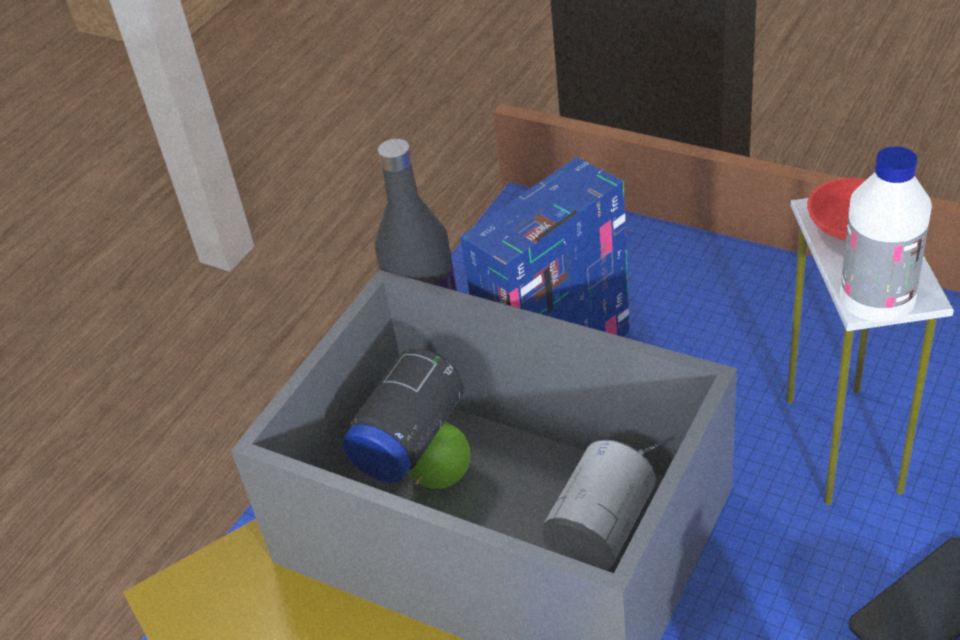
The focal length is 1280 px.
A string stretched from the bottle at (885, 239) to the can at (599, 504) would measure 0.36 m.
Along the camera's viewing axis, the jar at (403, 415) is 1.20 m out.
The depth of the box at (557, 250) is 1.27 m.
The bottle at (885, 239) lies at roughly 0.99 m from the camera.
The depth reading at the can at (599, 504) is 1.17 m.
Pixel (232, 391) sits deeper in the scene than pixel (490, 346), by 1.37 m.
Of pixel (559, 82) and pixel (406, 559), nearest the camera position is pixel (406, 559).
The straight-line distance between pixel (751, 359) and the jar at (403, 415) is 0.42 m.
